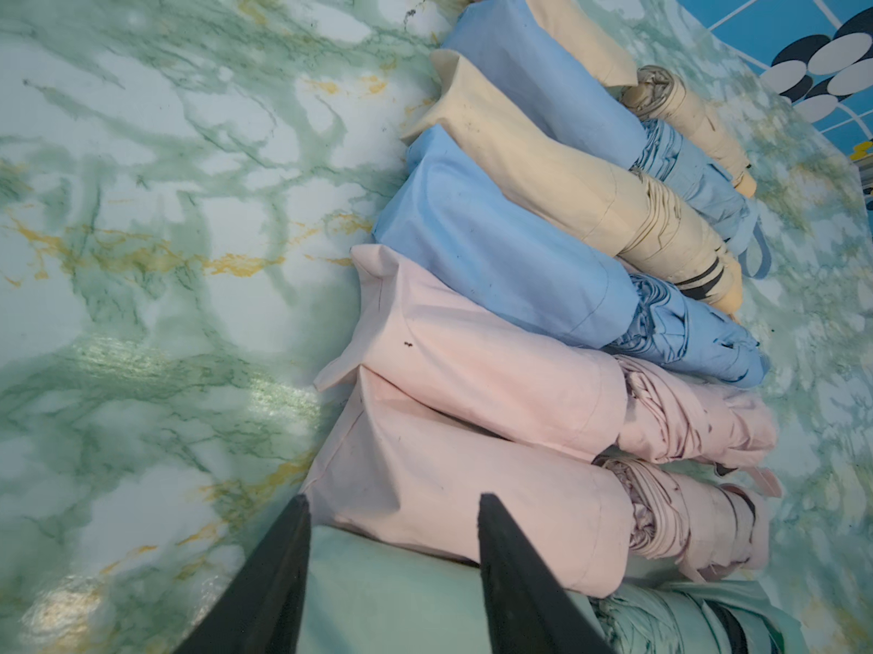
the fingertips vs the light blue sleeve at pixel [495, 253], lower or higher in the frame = Lower.
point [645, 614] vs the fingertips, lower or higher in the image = Lower.
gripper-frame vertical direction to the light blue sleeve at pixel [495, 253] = Up.
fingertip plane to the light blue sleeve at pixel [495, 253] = 0.133 meters.
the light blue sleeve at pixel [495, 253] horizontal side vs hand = Right.
